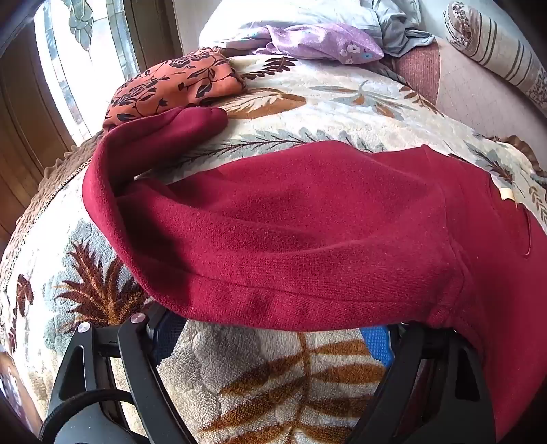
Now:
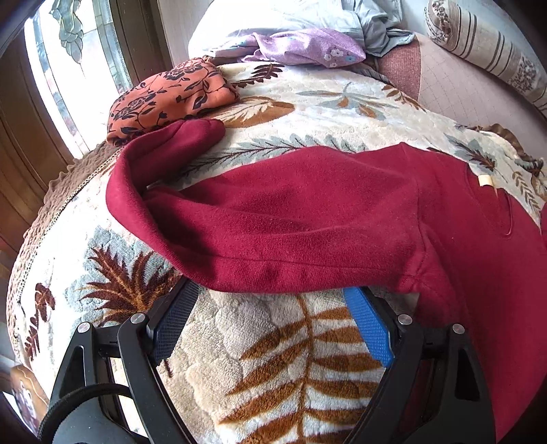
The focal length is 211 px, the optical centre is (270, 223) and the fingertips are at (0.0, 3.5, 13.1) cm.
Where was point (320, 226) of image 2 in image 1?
[331, 240]
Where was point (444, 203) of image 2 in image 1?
[468, 215]
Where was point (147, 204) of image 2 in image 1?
[118, 203]
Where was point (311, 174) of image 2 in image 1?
[323, 173]
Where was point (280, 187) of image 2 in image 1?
[284, 187]
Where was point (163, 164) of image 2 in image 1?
[152, 154]
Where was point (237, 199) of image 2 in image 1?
[229, 199]
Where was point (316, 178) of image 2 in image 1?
[329, 178]
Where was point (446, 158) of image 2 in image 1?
[469, 167]
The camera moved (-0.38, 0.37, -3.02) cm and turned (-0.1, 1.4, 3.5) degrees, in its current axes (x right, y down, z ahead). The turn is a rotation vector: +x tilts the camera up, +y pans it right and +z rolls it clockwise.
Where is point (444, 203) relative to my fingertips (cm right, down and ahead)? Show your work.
Same point in image 1: (468, 215)
Lens distortion: too large to triangulate
Depth ≈ 15.5 cm
Right of the camera ≈ 17.2 cm
Down from the camera ≈ -2.1 cm
Offset = (right, down, depth) - fingertips = (17.2, -2.1, 15.5) - (0.0, 3.5, 13.1) = (17.2, -5.6, 2.4) cm
Is that point where the fingertips would close? no
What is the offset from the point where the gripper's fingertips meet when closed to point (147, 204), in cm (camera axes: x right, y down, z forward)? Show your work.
Same point in image 1: (118, 203)
Lens distortion: too large to triangulate
Depth ≈ 14.2 cm
Right of the camera ≈ -9.5 cm
Down from the camera ≈ -1.5 cm
Offset = (right, down, depth) - fingertips = (-9.5, -1.5, 14.2) - (0.0, 3.5, 13.1) = (-9.5, -5.0, 1.1) cm
Is that point where the fingertips would close? no
